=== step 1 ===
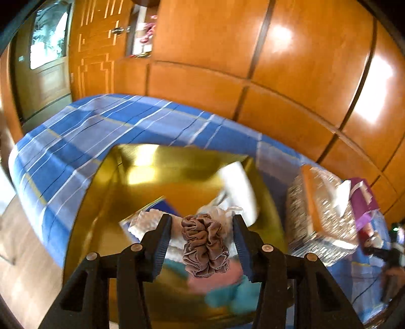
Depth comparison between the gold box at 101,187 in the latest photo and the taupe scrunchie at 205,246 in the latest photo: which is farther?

gold box

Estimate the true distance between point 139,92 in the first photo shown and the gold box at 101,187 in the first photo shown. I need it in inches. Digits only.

21.4

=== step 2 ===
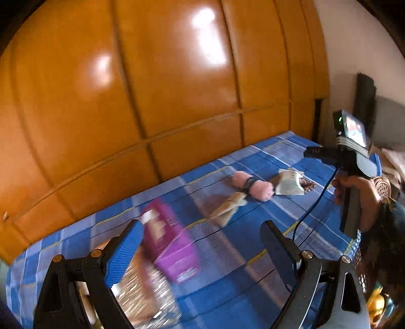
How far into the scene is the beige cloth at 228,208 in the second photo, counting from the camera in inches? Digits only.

14.6

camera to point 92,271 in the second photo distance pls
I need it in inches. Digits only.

2.0

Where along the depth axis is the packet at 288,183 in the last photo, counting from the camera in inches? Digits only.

15.2

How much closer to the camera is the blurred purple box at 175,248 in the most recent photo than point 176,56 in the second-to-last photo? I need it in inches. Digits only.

9.3

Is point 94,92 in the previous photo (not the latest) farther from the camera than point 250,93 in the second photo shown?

Yes.

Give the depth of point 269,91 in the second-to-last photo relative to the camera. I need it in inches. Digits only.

16.4

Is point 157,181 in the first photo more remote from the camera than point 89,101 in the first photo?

No.

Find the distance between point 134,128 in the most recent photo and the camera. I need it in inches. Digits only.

16.7

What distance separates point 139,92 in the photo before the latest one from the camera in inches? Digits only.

22.9

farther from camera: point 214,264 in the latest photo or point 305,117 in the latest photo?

point 305,117 in the latest photo

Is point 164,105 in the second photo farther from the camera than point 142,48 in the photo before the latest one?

No.

